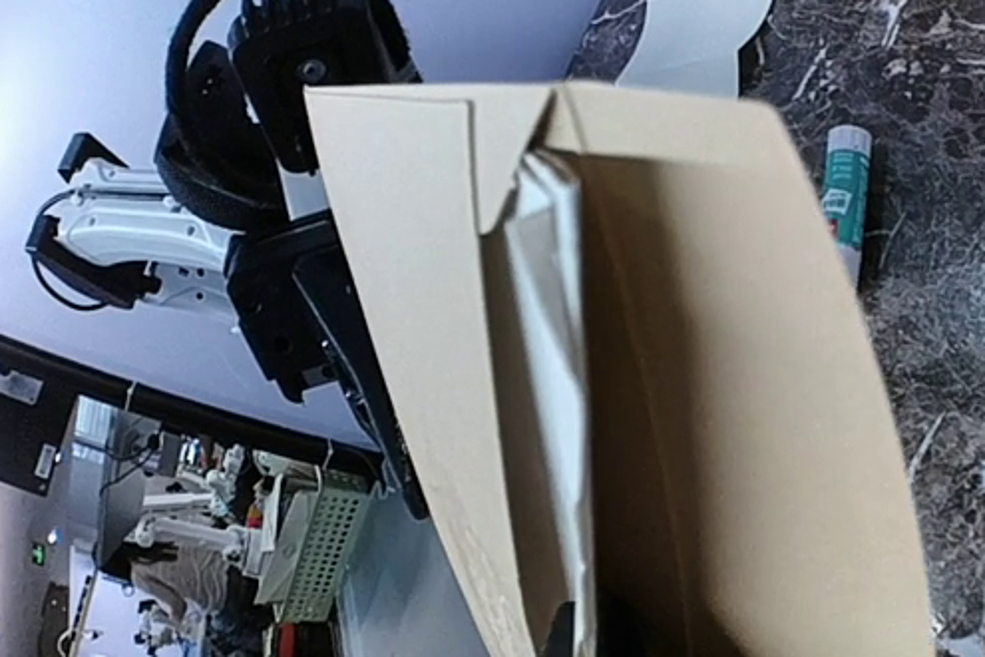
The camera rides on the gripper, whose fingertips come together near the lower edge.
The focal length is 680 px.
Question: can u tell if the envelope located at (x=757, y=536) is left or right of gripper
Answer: Easy: right.

